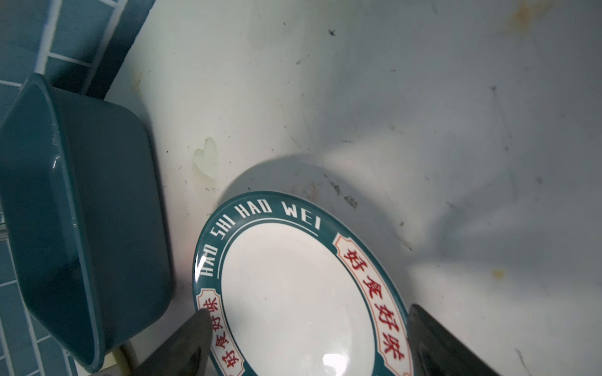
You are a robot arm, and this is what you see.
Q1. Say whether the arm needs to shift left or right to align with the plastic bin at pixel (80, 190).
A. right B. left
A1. B

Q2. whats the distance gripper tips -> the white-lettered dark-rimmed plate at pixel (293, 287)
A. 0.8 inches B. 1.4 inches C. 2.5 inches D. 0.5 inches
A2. C

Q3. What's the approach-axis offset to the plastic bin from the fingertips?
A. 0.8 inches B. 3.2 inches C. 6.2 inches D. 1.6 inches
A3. B

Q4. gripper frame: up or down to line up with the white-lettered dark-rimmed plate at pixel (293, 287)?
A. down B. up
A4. A

